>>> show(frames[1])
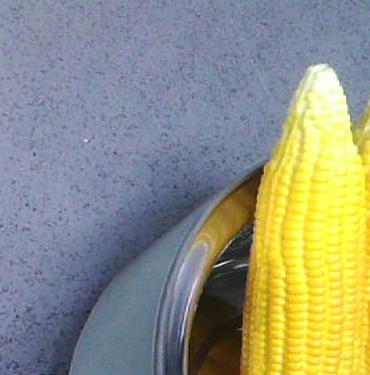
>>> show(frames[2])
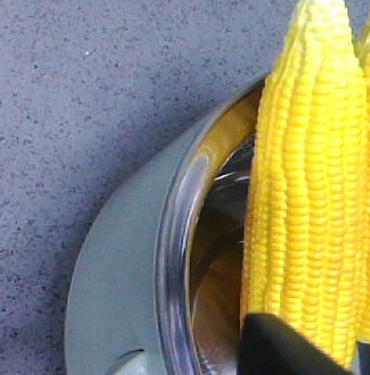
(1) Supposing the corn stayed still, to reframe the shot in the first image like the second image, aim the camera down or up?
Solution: down
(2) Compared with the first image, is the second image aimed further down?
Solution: yes
